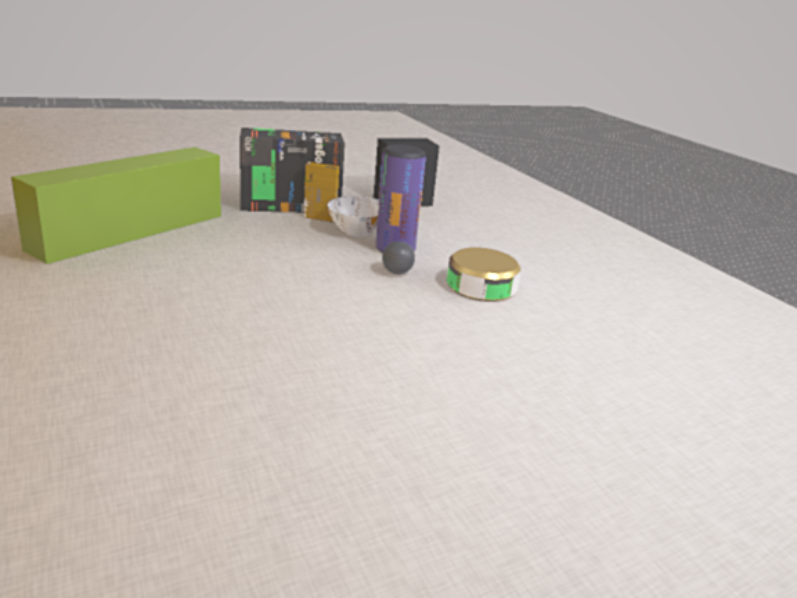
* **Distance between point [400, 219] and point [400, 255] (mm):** 66
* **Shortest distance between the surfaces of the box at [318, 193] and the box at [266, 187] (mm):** 11
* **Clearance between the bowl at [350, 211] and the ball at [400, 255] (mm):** 74
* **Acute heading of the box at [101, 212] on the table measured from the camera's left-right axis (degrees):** 54
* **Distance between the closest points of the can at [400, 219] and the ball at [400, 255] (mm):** 26
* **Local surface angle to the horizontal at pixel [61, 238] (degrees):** 90
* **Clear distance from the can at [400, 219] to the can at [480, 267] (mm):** 70
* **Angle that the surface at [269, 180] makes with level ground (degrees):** 90
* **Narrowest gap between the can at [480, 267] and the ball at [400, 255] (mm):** 40
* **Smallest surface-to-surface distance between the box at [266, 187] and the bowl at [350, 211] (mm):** 32
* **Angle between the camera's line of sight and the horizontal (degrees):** 27
